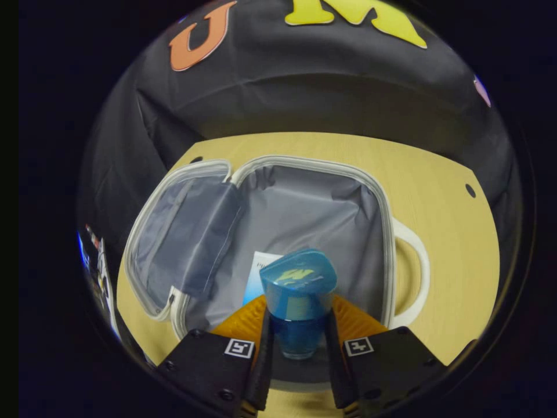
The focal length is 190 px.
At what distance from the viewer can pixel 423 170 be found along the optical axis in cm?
32.0

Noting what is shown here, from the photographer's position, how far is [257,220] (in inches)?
11.77

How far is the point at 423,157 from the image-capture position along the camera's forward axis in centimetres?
35.0

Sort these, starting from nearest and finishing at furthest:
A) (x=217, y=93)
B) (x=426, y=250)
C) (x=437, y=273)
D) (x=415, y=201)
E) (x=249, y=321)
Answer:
(x=249, y=321) → (x=437, y=273) → (x=426, y=250) → (x=415, y=201) → (x=217, y=93)

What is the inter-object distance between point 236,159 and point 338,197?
0.977 ft

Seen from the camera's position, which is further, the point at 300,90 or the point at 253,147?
the point at 253,147

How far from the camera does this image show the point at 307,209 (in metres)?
0.301

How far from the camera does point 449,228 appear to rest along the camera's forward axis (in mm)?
219

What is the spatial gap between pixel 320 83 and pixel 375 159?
0.256 meters

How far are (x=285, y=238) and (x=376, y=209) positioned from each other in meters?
0.145

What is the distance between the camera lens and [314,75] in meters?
0.325

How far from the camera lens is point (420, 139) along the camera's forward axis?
0.358 meters

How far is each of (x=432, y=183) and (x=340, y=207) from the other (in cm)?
24.4

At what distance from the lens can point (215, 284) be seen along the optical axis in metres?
0.242

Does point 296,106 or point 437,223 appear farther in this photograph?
point 296,106

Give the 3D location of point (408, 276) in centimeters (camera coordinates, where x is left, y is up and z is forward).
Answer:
(-18.3, -11.0, 19.6)

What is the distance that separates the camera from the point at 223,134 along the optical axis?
2.058 ft

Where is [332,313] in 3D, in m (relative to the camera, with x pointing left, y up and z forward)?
(-0.032, -0.075, 0.094)

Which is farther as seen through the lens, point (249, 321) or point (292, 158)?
point (292, 158)

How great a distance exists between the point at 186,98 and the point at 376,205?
73.7 centimetres

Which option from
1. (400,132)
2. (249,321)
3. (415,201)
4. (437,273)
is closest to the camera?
(249,321)

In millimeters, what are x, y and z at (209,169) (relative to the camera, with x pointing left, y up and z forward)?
(141, 90, 342)

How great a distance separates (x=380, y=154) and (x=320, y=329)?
43.5cm
